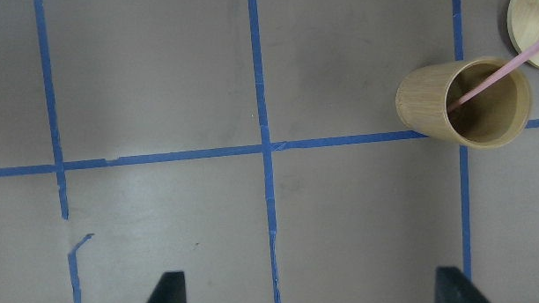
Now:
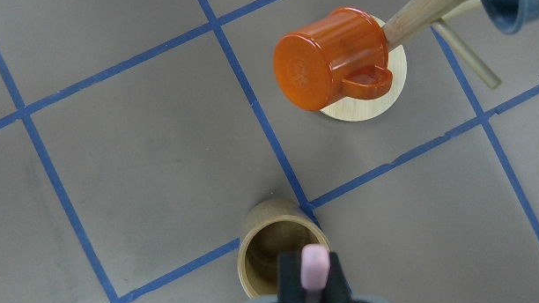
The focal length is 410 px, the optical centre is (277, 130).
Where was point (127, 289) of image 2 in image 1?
[280, 138]
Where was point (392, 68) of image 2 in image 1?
out of view
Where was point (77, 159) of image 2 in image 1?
[279, 4]
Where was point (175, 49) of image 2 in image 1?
out of view
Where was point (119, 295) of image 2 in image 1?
[271, 140]
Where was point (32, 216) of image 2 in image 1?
[221, 40]
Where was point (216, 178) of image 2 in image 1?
[395, 71]
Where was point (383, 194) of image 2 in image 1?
[534, 145]
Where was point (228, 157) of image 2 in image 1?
[414, 56]
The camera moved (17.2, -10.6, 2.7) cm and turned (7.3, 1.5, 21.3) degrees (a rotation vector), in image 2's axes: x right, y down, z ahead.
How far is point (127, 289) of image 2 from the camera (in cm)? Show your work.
In image 1: (280, 138)
Lens distortion: small
Corrected for the turn = (280, 138) rotated by (-7.3, -1.5, -21.3) degrees = (282, 190)
Disparity in x = 282 - 127 = 155 px
Pixels from centre = 282 - 277 = 5 px
Depth = (focal length * move right - pixels from centre * move ahead) / disparity = (410 * 17.2 - 5 * 2.7) / 155 = (7052 - 13.5) / 155 = 7038.5 / 155 = 45.4 cm
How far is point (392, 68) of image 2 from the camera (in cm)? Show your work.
In image 1: out of view, so can't triangulate
Depth by eye ≈ 47.3 cm
